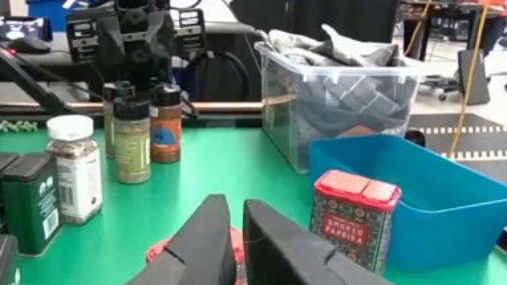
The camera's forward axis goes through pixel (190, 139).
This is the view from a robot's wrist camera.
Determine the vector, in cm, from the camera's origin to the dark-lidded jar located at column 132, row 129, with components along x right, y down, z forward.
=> [-7.8, -1.4, 52.4]
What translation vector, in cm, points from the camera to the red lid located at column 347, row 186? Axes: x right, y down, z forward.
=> [12.9, 3.9, 36.8]
